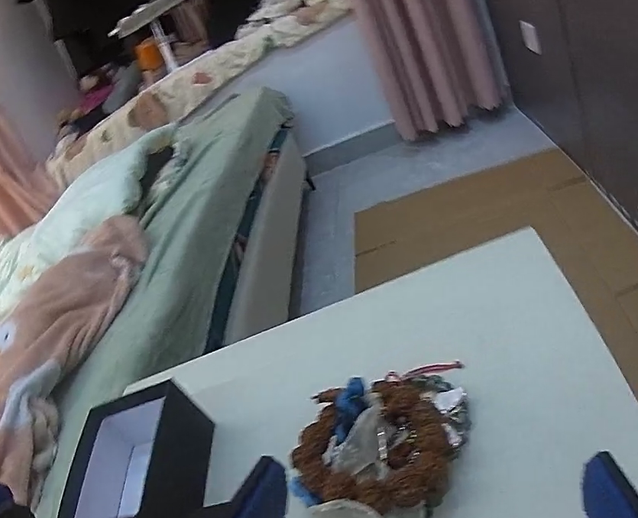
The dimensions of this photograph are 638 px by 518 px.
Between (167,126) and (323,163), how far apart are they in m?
0.80

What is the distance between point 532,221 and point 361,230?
523mm

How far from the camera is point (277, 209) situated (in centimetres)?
126.7

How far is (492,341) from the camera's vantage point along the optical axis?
296 millimetres

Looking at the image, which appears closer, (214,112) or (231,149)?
(231,149)

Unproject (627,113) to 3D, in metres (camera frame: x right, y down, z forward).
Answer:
(0.582, -0.317, 0.755)

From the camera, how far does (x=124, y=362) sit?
55.0 cm

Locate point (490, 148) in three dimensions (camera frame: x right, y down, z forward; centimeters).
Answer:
(55.7, -38.8, 148.9)

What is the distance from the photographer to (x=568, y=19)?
86.8 centimetres

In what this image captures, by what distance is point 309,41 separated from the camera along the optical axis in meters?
1.66

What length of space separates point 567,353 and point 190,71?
71.64 inches

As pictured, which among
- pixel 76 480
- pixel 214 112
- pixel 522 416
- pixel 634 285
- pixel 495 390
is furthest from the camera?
pixel 214 112

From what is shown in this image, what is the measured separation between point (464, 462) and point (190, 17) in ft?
8.46

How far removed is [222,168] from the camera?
1036 mm

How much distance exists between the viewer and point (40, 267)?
959 millimetres

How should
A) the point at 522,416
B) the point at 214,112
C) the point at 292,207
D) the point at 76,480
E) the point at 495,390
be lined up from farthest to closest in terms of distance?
the point at 214,112 → the point at 292,207 → the point at 76,480 → the point at 495,390 → the point at 522,416

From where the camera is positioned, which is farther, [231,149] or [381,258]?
[381,258]

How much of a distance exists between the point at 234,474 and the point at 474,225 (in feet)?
3.34

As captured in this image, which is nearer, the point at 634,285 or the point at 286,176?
the point at 634,285

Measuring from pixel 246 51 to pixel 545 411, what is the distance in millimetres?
1745

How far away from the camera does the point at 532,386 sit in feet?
0.83

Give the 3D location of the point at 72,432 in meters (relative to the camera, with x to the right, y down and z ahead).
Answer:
(-0.309, 0.186, 0.483)

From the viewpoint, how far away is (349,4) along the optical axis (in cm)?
155.5
